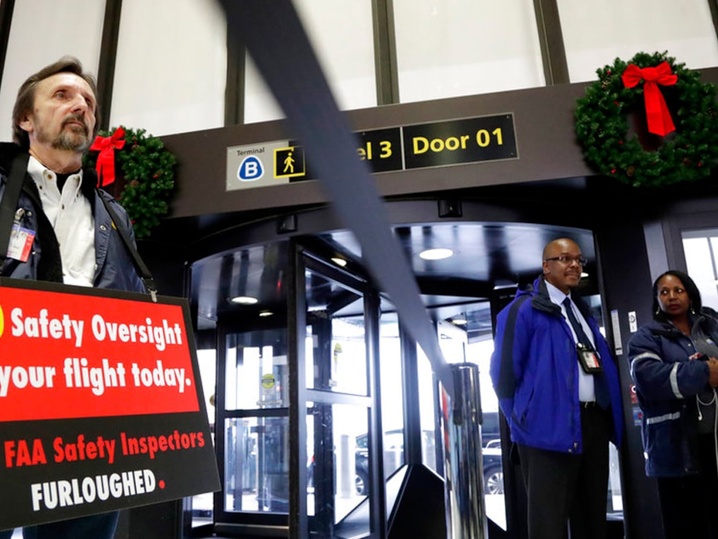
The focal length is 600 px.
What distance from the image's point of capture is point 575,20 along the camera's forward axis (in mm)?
3650

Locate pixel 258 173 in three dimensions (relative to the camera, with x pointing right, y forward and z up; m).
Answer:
(-0.56, 3.35, 0.53)

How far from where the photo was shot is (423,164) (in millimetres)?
3188

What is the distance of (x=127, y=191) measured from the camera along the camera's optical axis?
3350 mm

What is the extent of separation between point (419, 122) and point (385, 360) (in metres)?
2.45

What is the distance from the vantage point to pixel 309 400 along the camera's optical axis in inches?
132

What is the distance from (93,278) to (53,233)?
0.10 metres

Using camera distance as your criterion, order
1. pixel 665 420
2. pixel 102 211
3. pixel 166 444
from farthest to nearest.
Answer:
pixel 665 420 → pixel 102 211 → pixel 166 444

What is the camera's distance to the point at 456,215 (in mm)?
3241

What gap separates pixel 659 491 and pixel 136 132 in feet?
10.8

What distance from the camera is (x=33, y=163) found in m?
1.03

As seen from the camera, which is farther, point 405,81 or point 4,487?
point 405,81

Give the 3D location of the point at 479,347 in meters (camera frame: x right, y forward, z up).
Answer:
(1.10, 5.63, -0.72)

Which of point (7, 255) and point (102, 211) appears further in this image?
point (102, 211)

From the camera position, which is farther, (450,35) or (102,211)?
(450,35)

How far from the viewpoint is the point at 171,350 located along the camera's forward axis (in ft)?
2.97

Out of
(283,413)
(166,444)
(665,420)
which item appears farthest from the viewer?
(283,413)

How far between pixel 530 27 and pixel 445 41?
1.63ft

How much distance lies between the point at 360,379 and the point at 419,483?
864mm

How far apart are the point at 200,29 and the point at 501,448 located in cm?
376

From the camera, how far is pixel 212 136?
11.4 feet

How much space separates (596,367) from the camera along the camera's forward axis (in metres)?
2.36

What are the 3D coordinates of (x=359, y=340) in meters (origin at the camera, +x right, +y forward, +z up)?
(0.00, 4.03, -0.47)
